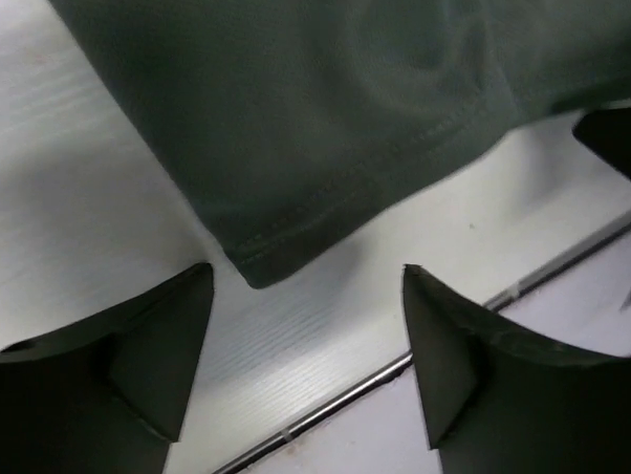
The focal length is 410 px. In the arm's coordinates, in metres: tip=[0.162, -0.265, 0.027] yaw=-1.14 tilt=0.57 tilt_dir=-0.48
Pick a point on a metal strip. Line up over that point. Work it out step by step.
Metal strip: pixel (352, 393)
Spot straight below the gripper: (303, 269)
Gap right in the picture: about 0.035 m
Gap up in the picture: about -0.112 m
Picture right, in the arm's axes = (cos(yaw), sin(yaw)) = (cos(-1.14), sin(-1.14)) = (0.418, -0.909)
Picture up, in the arm's axes = (-sin(yaw), cos(yaw)) = (0.909, 0.418)
Move = gap right * picture right + gap up * picture up = 0.035 * (0.418, -0.909) + (-0.112) * (0.909, 0.418) = (-0.087, -0.079) m
Goal = tip + move = (0.162, -0.265) + (-0.087, -0.079) = (0.075, -0.344) m
Length of the move = sqrt((-0.087)^2 + (-0.079)^2) = 0.118 m
Already lined up (within 0.02 m)? 0.118 >= 0.02, so no
